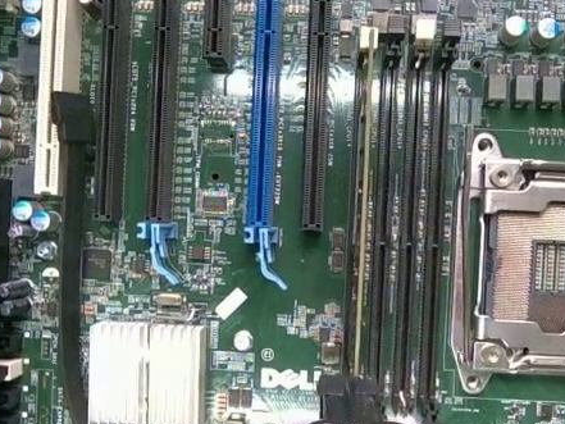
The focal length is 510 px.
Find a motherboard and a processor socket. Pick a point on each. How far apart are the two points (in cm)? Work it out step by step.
Motherboard: at (381, 135), depth ≈ 20.1 cm
Processor socket: at (554, 232), depth ≈ 19.8 cm
Offset in the image plane ≈ 7.8 cm
Depth offset = 20.1 − 19.8 = 0.3 cm
Straight-line distance = √(offset in the image plane² + depth offset²) = √(7.8² + 0.3²) = 7.8 cm
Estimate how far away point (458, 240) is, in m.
0.20
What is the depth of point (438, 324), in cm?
20.1
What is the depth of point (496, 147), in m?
0.20
